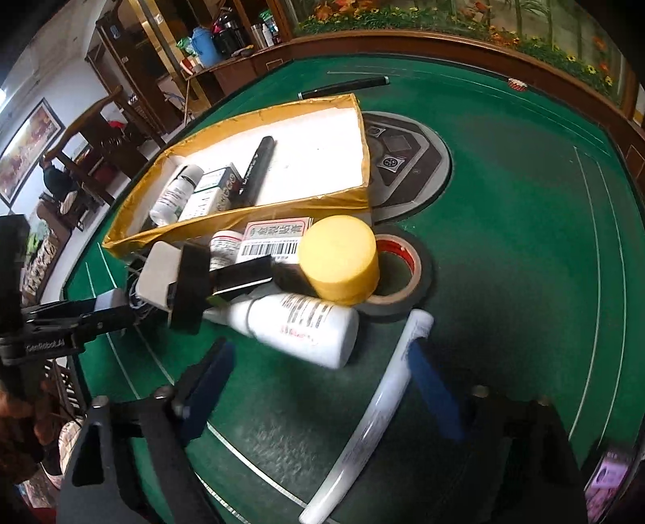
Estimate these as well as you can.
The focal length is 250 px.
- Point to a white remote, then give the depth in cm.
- I can't see the white remote here.
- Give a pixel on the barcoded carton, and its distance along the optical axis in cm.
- (274, 242), 14.7 centimetres
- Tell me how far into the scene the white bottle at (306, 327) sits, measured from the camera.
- 12.0 centimetres
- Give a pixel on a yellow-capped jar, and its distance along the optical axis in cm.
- (339, 258), 11.7 centimetres
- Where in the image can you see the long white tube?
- (379, 411)
